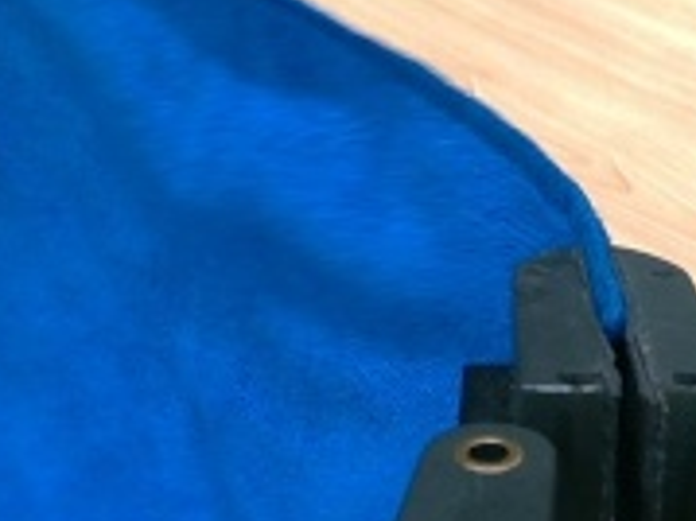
(1) For this image, determine the depth of the point at [546, 277]. (in cm)
Solution: 9.6
(2) is the point at [643, 511] further away than 4 cm from cam
(Y/N)
Solution: Y
(3) What distance is the point at [398, 17] from the camera at? (in cm)
Solution: 48.3
(4) Estimate depth: the point at [682, 223]. (in cm)
Solution: 33.6
(5) Compared with the point at [577, 5], is the point at [690, 487] closer to the camera? (Y/N)
Solution: Y
(6) i need the depth for the point at [103, 410]
(in cm)
Solution: 28.5
